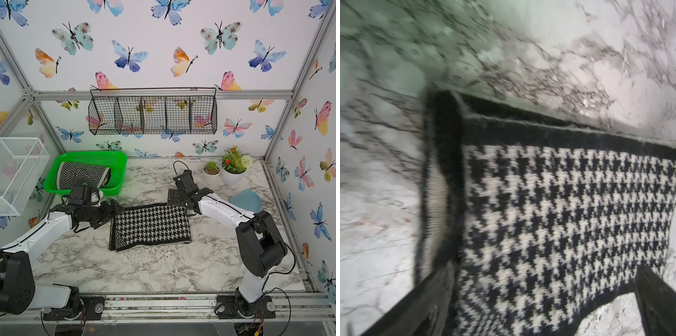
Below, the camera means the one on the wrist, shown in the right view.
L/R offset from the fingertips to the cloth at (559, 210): right 2.0cm
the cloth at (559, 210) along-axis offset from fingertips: 8.7cm
